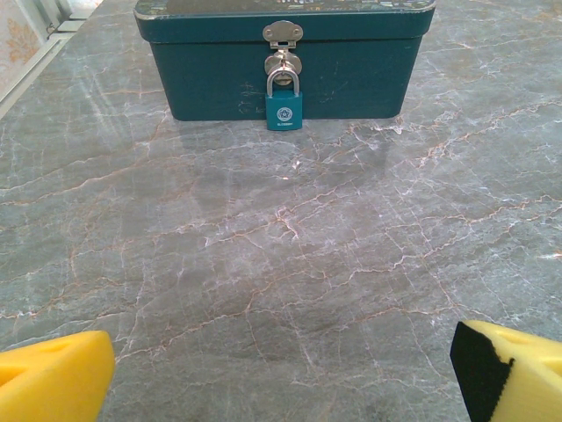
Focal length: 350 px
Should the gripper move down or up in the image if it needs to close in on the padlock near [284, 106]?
up
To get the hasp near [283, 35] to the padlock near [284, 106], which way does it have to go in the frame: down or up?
down
